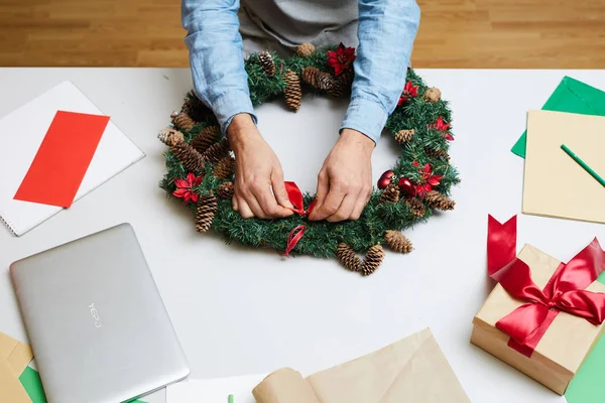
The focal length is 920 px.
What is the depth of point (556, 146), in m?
1.83
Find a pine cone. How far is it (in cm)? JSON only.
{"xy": [206, 212], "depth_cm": 173.7}
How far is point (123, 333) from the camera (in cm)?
163.2
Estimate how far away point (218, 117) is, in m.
1.83
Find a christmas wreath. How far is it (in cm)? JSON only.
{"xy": [297, 233], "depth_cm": 171.2}
